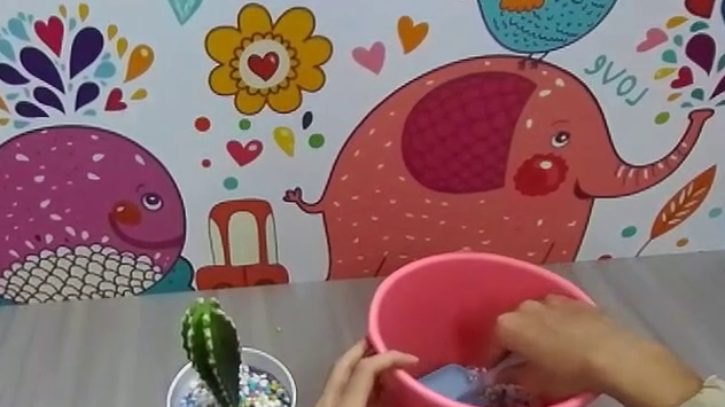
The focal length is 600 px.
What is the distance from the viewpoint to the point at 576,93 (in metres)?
0.79

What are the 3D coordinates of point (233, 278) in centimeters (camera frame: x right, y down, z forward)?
(-18.7, 11.0, 85.8)

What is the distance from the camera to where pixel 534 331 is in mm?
547

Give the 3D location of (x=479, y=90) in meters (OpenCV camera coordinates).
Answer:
(0.130, -0.128, 0.765)

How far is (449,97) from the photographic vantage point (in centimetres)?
76.6

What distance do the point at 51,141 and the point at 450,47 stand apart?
488 mm

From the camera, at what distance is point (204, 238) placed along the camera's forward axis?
2.667 ft

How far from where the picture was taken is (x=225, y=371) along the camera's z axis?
519 mm

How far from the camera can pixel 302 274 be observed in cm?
87.4

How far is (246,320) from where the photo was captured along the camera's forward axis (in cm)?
81.7

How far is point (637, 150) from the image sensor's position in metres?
0.85

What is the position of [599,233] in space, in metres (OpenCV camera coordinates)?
(0.318, 0.046, 0.918)

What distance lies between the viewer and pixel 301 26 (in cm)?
68.8
